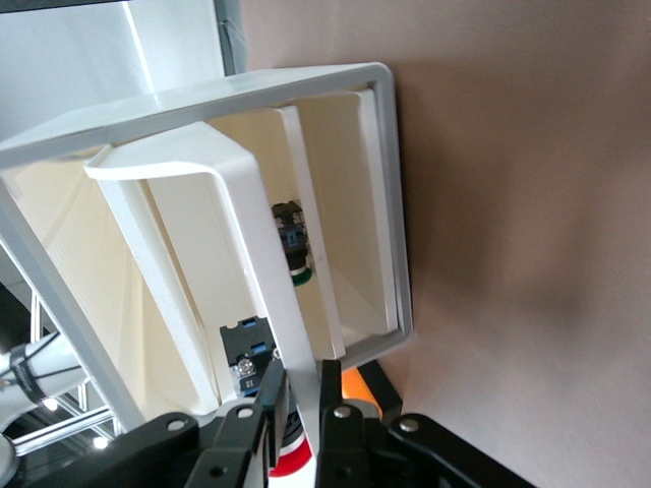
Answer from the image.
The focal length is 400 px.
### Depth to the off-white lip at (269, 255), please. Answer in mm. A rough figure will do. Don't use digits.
one hundred thirty-seven millimetres

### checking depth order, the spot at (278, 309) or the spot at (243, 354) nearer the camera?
the spot at (278, 309)

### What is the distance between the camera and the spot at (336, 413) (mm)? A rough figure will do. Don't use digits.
one hundred twenty millimetres

